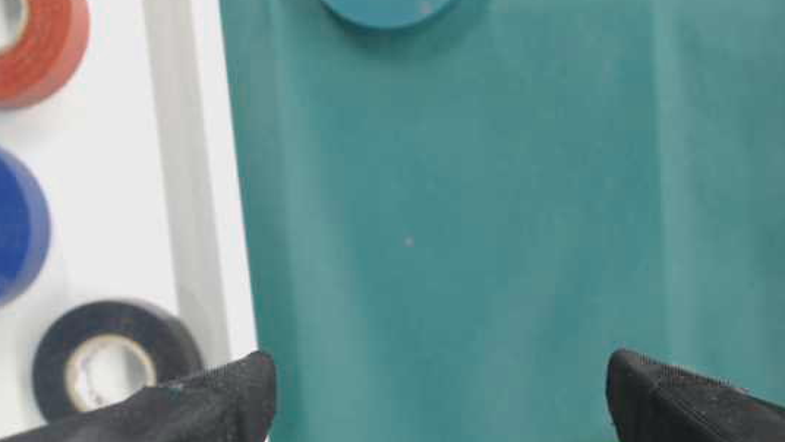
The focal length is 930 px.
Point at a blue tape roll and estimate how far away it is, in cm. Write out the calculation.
Position in the image: (9, 220)
Edge pixels: (9, 154), (9, 299)
Apparent span = 299 − 154 = 145 px
Real span ≈ 6.1 cm
Distance = focal length × real span / apparent span = 930 × 6.1 / 145 = 39.1 cm
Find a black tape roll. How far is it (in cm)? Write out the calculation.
Position in the image: (155, 340)
Edge pixels: (32, 377), (181, 323)
Apparent span = √((181 − 32)² + (377 − 323)²) = 158 px
Real span ≈ 6.5 cm
Distance = focal length × real span / apparent span = 930 × 6.5 / 158 = 38.3 cm
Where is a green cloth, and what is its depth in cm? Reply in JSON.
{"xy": [514, 188], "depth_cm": 39.7}
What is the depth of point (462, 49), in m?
0.393
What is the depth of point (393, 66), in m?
0.394
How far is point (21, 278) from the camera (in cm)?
39.0
